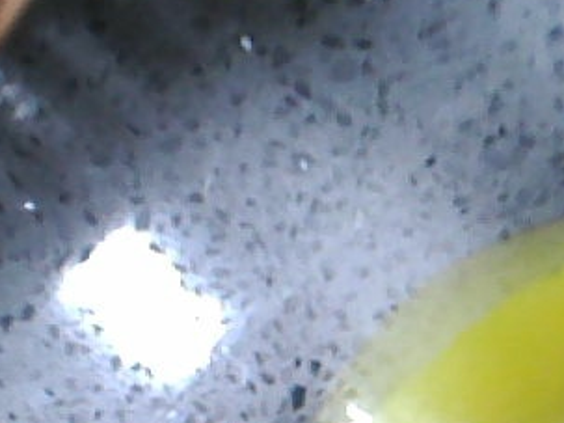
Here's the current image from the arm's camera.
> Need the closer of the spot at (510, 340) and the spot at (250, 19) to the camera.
It looks like the spot at (510, 340) is nearer.
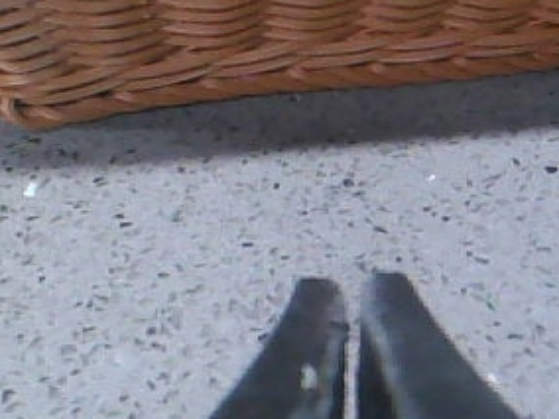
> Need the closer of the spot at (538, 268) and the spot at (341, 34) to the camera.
It looks like the spot at (538, 268) is nearer.
